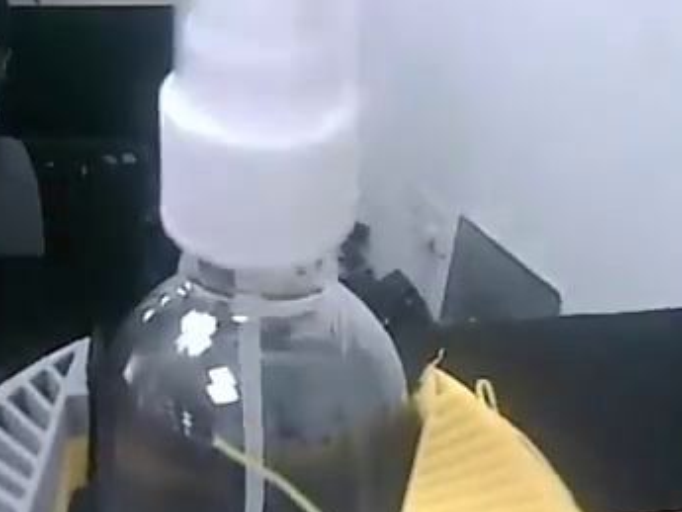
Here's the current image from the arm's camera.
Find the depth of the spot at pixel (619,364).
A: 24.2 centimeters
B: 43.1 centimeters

B

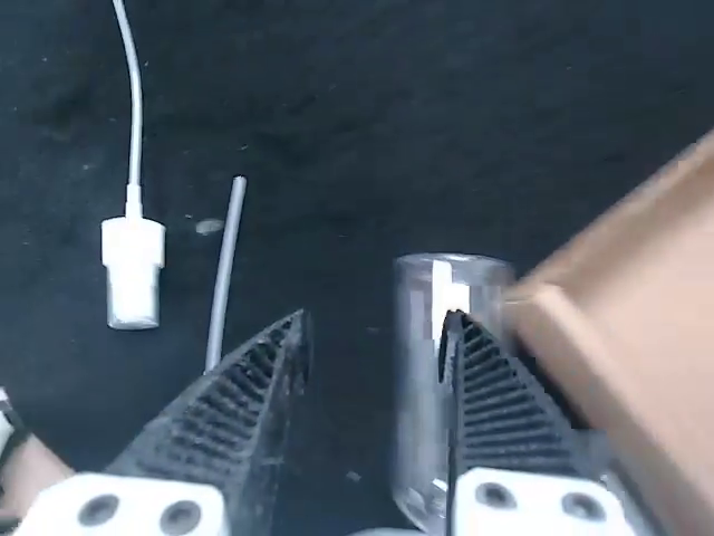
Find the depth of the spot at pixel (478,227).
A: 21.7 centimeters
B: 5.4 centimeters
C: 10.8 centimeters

A

